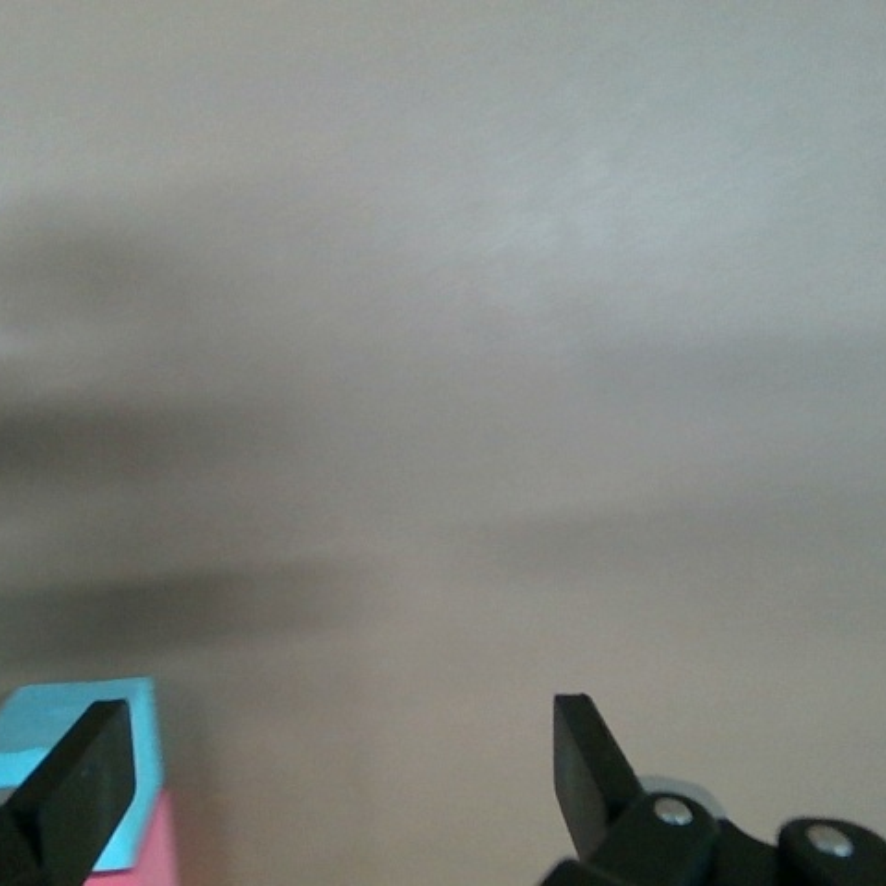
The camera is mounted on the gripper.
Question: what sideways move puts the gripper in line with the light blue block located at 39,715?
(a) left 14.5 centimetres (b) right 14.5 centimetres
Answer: a

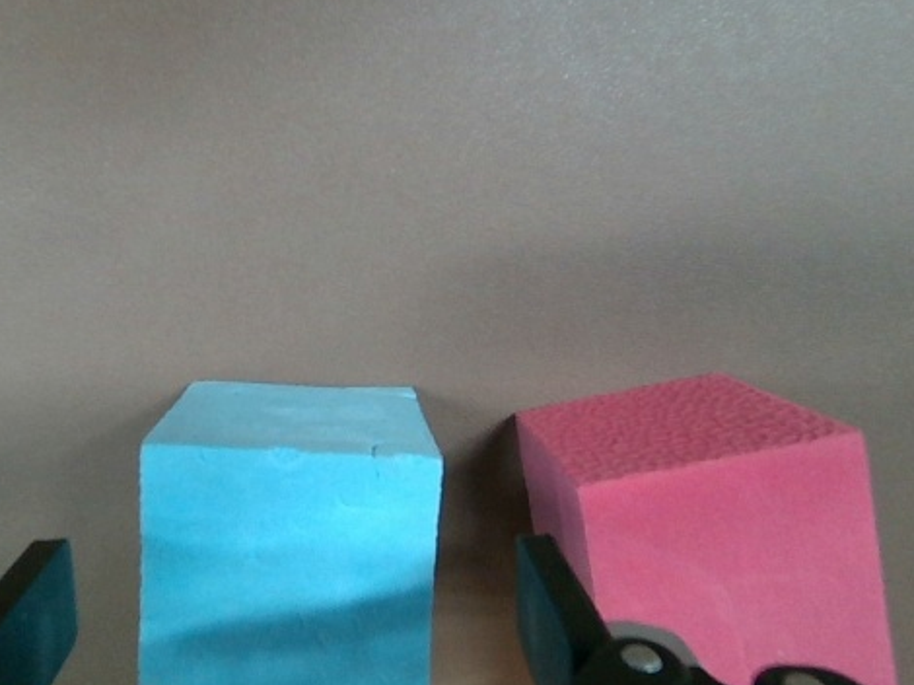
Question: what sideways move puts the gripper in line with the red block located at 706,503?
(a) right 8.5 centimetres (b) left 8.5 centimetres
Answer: a

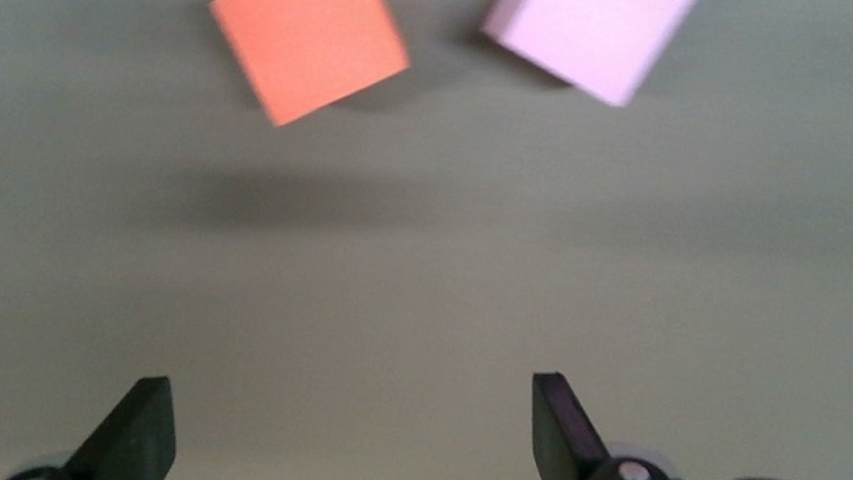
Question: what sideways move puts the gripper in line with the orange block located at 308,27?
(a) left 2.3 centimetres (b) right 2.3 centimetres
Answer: a

